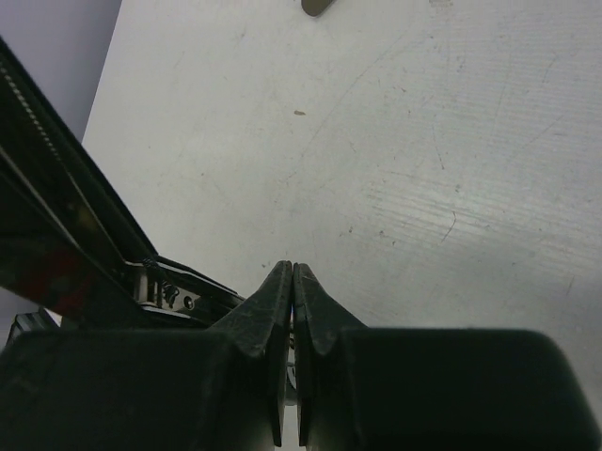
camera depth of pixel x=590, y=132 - 194 millimetres
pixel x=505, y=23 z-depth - 225 millimetres
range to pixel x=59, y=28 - 538 millimetres
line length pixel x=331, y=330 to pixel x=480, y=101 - 207 millimetres
